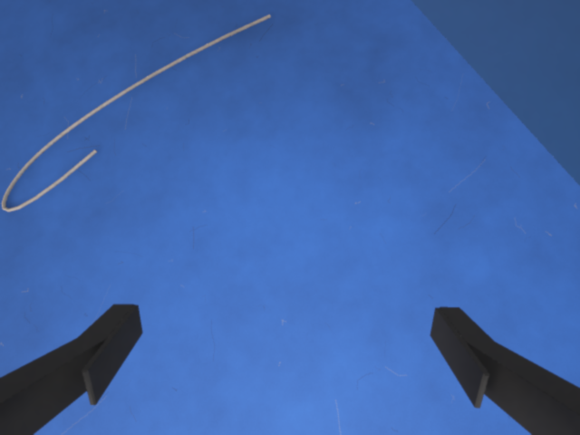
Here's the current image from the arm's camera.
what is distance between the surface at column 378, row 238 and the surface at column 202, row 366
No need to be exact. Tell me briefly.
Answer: Best guess: 18 cm.
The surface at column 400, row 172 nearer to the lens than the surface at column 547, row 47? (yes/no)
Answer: Yes
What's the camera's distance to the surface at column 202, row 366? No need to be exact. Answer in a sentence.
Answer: That's 27 cm.
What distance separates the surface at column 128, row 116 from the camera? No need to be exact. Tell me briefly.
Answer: Close to 33 cm.
